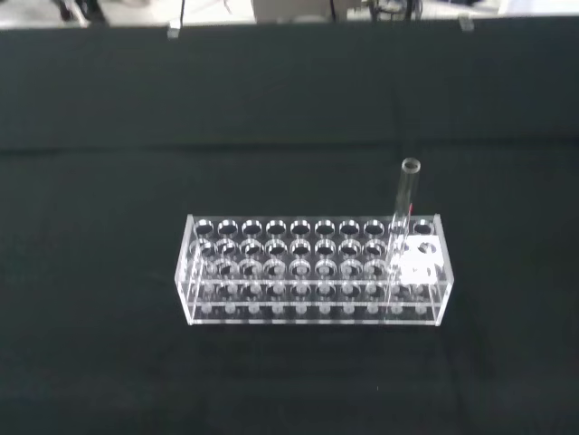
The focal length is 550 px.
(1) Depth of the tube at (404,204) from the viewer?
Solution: 19.6in
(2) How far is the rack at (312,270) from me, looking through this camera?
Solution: 20.8in
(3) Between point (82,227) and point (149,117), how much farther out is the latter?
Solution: 5.7in
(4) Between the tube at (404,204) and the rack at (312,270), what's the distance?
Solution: 4.2in
